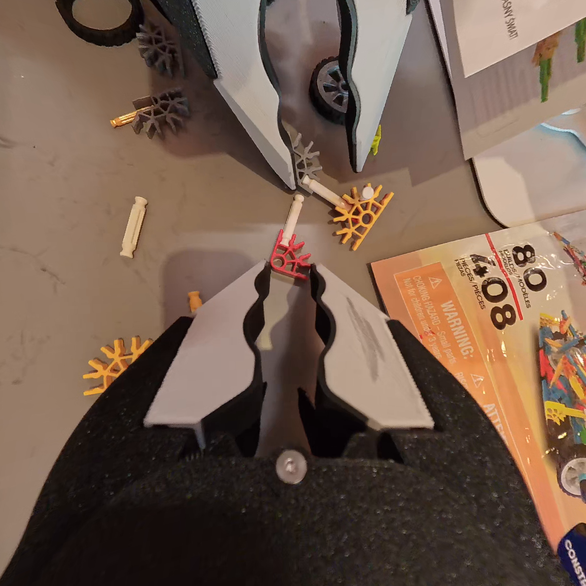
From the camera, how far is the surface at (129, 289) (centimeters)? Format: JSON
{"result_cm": 14.2}

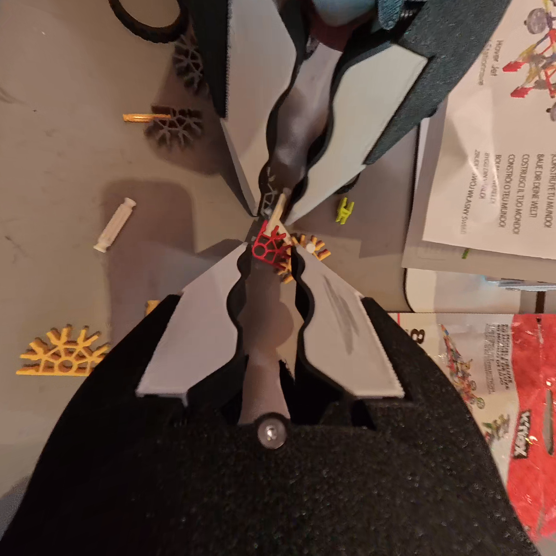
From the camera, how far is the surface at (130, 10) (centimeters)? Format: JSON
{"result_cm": 14.3}

